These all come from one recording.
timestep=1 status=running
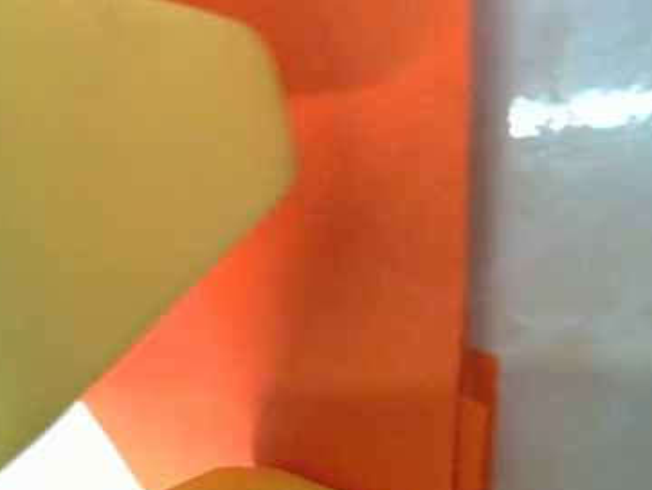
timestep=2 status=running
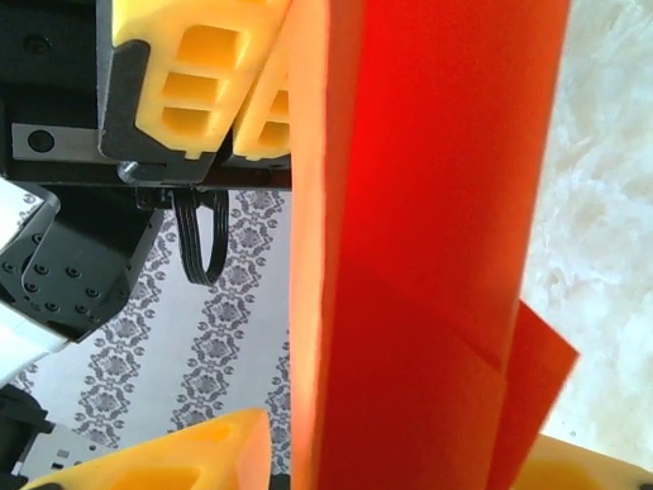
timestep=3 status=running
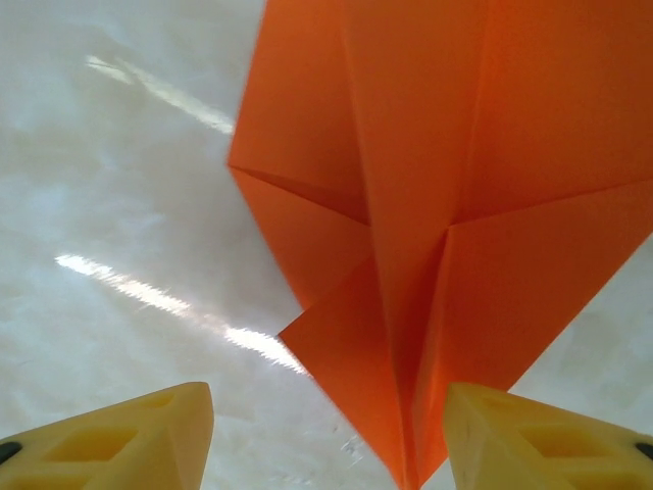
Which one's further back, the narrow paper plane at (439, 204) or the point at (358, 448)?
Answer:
point at (358, 448)
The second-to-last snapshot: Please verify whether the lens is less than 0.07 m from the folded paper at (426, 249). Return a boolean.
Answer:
true
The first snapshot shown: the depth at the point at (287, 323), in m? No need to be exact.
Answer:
0.09
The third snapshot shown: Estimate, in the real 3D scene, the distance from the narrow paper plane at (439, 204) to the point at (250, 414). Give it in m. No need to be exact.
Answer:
0.10
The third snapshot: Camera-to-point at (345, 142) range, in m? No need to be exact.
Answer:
0.12
